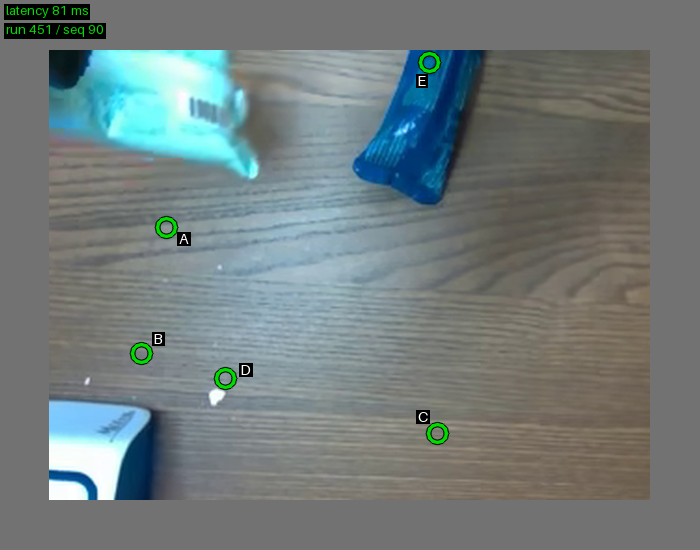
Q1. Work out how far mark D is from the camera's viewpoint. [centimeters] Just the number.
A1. 42.9

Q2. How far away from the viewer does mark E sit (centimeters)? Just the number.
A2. 37.3

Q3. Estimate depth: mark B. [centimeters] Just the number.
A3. 43.3

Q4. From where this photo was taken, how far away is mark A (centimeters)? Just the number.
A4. 42.4

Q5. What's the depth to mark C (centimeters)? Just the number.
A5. 41.8

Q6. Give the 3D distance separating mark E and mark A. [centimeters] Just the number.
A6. 20.6

